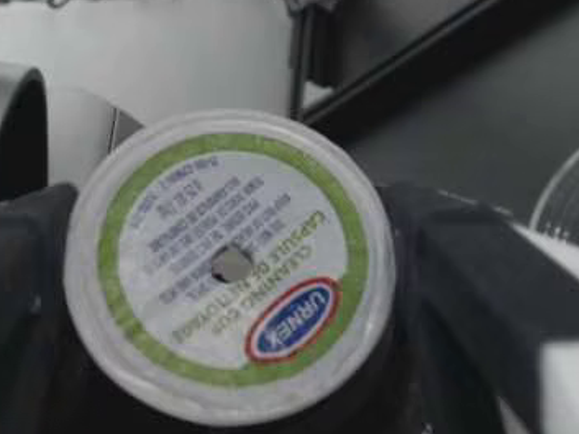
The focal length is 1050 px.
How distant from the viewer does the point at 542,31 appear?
1.972 ft

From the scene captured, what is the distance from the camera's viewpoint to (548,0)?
0.611 meters

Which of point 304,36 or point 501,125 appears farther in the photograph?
point 304,36

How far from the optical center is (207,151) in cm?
12.1

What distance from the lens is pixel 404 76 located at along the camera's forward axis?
27.01 inches

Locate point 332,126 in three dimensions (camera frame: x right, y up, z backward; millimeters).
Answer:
(30, 63, -733)

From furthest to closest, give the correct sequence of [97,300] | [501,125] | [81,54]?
[81,54], [501,125], [97,300]

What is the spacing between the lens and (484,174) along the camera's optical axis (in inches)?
22.92

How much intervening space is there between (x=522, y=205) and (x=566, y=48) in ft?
0.319

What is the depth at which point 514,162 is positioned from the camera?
1.863 ft

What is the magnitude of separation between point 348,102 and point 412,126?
77 mm

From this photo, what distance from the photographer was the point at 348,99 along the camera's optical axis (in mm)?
719

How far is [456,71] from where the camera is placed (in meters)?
0.649

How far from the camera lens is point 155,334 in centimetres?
11.2

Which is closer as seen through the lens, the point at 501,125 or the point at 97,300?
the point at 97,300

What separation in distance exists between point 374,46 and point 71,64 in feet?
0.693

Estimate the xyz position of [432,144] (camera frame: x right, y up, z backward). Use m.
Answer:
(0.085, 0.043, -0.630)

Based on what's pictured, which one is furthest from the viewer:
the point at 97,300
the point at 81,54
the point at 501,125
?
the point at 81,54

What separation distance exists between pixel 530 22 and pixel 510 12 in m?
0.019

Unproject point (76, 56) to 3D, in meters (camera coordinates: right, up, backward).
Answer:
(-0.144, 0.109, -0.700)

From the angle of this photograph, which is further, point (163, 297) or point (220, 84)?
point (220, 84)

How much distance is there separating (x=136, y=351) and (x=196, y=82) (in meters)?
0.674
